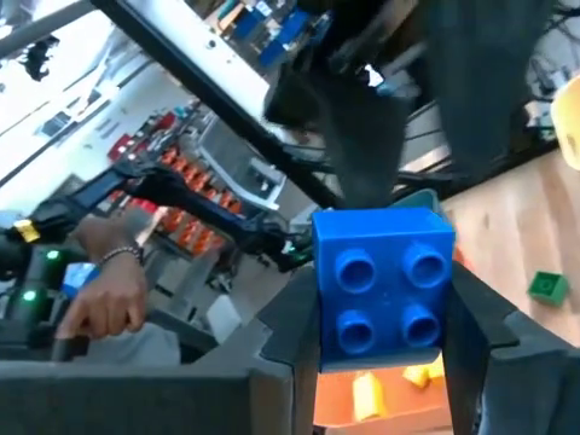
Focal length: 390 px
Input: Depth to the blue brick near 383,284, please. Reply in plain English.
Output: Looking through the camera, the blue brick near 383,284 is about 0.088 metres away.
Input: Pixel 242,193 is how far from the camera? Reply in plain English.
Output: Pixel 242,193 lies at roughly 2.575 metres from the camera.
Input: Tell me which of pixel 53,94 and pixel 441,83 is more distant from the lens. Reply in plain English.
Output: Out of pixel 53,94 and pixel 441,83, the one further from the camera is pixel 53,94.
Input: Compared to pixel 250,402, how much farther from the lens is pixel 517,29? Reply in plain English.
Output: How much farther pixel 517,29 is than pixel 250,402 from the camera: 0.058 metres.
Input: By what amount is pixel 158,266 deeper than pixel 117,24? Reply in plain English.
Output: How much farther pixel 158,266 is than pixel 117,24 from the camera: 2.854 metres.
